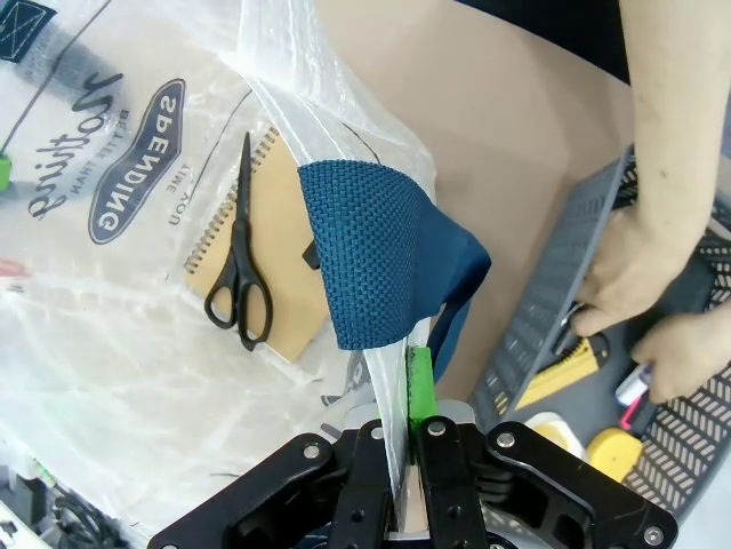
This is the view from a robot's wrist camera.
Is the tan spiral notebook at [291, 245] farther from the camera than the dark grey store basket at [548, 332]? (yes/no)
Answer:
Yes
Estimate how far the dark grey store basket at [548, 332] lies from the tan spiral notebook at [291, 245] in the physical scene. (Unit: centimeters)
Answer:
23.1 cm
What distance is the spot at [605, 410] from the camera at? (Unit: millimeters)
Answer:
363 mm
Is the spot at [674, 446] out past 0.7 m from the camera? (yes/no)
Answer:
No
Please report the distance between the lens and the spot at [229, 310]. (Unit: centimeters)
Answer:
37.5 cm
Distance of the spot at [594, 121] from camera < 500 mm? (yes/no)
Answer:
Yes
